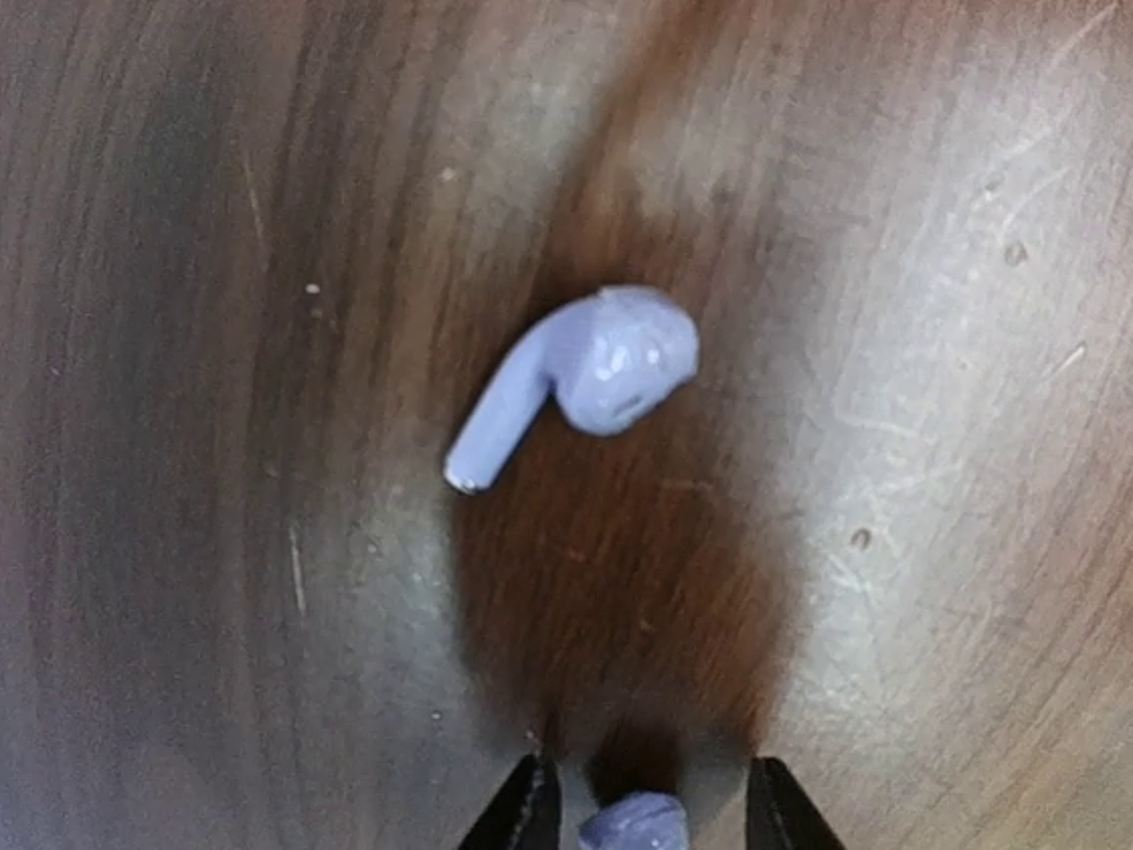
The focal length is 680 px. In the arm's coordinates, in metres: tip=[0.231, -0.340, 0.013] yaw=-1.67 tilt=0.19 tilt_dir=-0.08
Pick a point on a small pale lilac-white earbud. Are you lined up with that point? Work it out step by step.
Small pale lilac-white earbud: at (612, 353)
Where the gripper would land: (652, 789)
Gap right in the image ≈ -0.005 m
Gap up in the image ≈ 0.066 m
Image right, in the arm's axes = (cos(yaw), sin(yaw)) = (cos(-1.67), sin(-1.67)) = (-0.099, -0.995)
Image up, in the arm's axes = (-sin(yaw), cos(yaw)) = (0.995, -0.099)
Move = gap right × image right + gap up × image up = -0.005 × (-0.099, -0.995) + 0.066 × (0.995, -0.099) = (0.066, -0.002) m
Goal = tip + move = (0.231, -0.340) + (0.066, -0.002) = (0.297, -0.342) m
Length of the move = √(0.066² + (-0.002)²) = 0.066 m
Lined up (within 0.02 m)? 0.066 ≥ 0.02, so no
